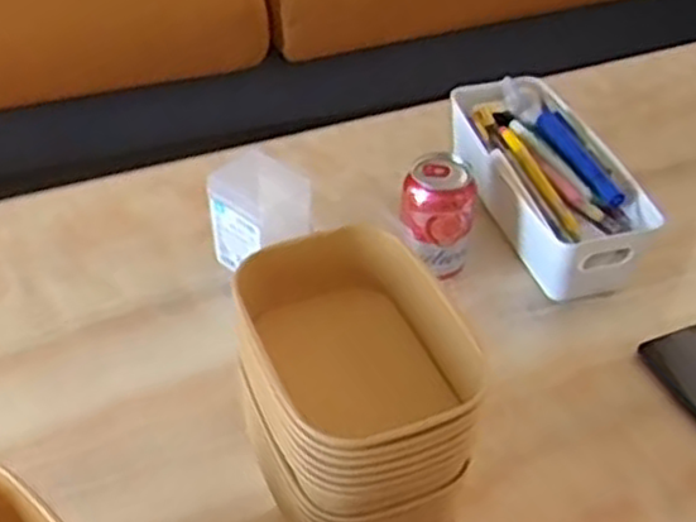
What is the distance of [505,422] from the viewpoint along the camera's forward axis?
0.69m

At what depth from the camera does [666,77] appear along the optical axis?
1067 millimetres

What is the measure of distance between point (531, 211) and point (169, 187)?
0.37 meters

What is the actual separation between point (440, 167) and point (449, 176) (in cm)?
1.1

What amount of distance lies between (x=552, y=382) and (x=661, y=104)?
1.581 ft

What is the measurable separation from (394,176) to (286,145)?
0.420 ft

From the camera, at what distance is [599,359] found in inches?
29.17

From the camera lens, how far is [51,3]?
1406 mm

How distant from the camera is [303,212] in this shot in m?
0.79

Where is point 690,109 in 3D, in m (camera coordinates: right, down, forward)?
(0.399, -0.174, 1.062)

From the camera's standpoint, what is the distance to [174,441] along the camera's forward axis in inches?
26.25

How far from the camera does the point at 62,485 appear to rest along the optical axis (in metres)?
0.63

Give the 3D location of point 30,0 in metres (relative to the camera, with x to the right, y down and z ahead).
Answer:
(-0.513, -0.415, 1.398)

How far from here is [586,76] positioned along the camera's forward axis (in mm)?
1096

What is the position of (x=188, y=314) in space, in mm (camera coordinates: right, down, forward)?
(-146, 49, 775)

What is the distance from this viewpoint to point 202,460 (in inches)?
25.68

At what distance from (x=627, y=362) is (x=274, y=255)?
348 millimetres

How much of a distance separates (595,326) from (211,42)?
0.88m
